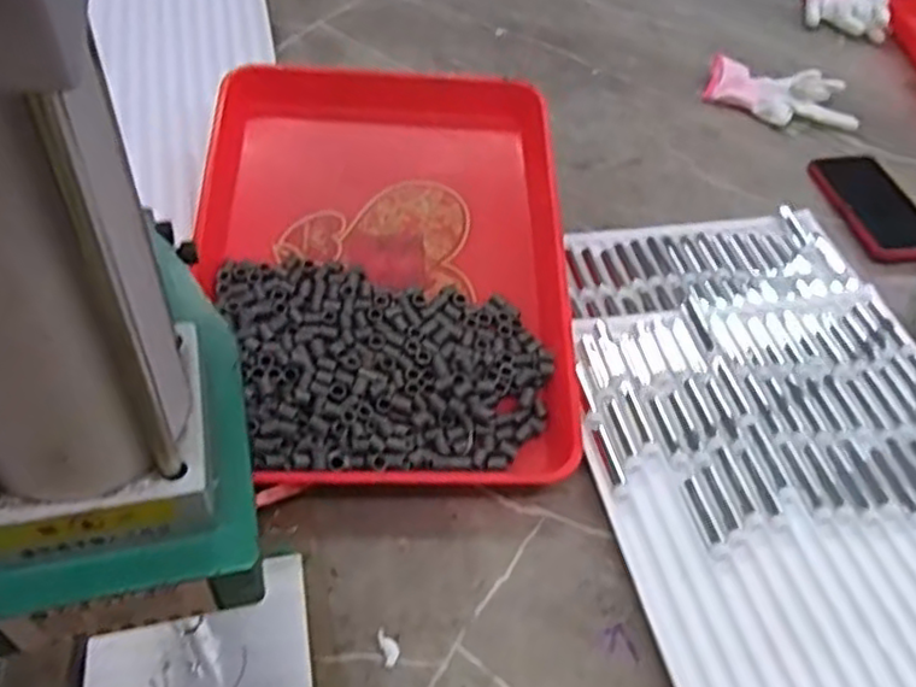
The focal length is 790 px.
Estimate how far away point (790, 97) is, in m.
0.939
